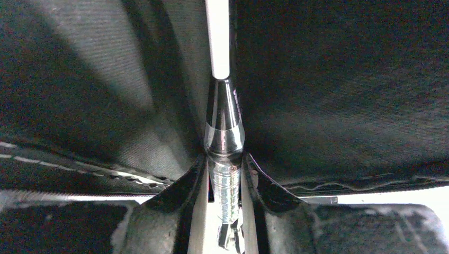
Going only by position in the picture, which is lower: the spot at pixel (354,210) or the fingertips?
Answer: the spot at pixel (354,210)
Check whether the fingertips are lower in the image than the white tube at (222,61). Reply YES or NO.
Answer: YES
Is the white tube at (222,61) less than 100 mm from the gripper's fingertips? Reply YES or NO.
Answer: YES
